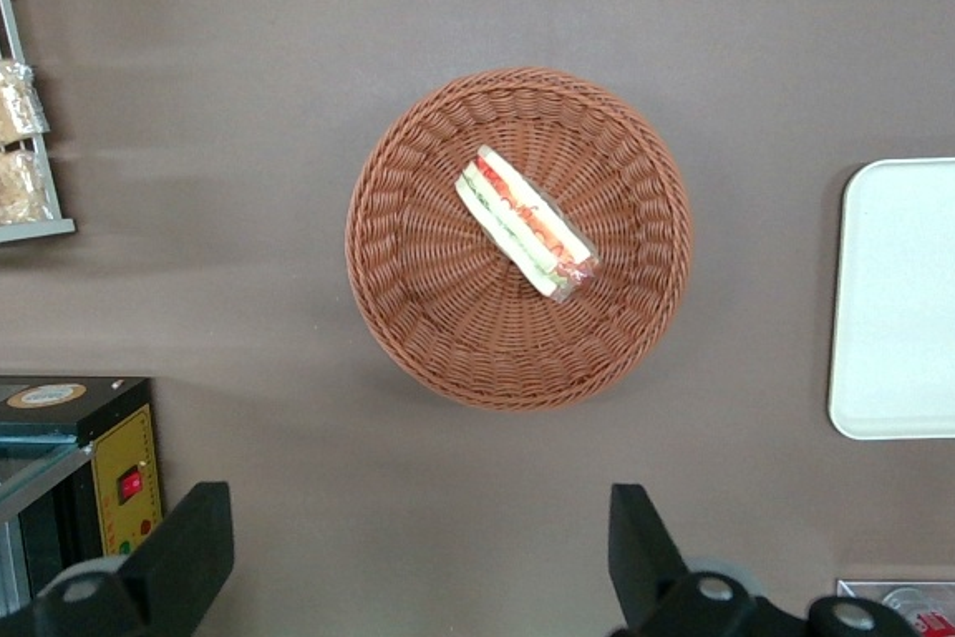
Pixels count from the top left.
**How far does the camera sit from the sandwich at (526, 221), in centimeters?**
50.0 cm, roughly.

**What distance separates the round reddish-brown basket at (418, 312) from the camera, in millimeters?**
I'd say 601 mm.

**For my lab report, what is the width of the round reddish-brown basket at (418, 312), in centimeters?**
29.0 cm wide.

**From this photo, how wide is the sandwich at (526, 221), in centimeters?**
5.2 cm or so.

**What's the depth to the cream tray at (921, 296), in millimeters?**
The camera is 593 mm from the cream tray at (921, 296).

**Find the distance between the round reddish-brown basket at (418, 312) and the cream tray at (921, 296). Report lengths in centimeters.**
That's roughly 46.7 cm.

